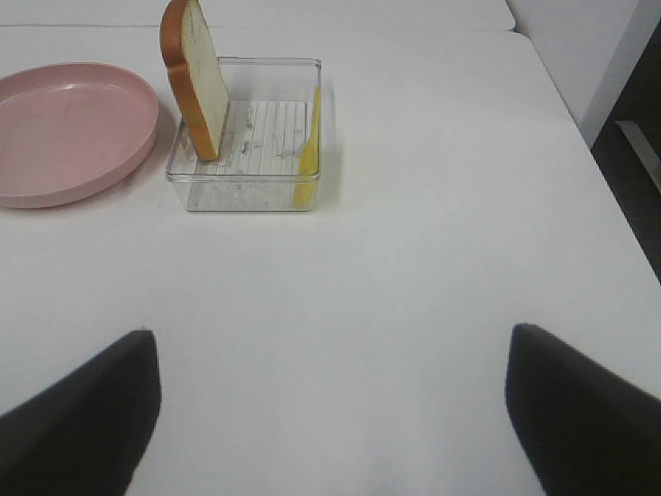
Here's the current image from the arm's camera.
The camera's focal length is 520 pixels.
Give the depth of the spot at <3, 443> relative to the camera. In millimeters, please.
The depth is 73 millimeters.

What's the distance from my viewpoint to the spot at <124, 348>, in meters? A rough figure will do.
Estimated at 0.10 meters.

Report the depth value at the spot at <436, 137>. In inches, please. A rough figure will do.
Its depth is about 21 inches.

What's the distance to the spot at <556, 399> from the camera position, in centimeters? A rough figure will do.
Roughly 10 centimeters.

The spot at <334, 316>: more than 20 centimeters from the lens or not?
yep

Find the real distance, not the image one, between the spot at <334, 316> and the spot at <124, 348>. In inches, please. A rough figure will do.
Looks like 12 inches.

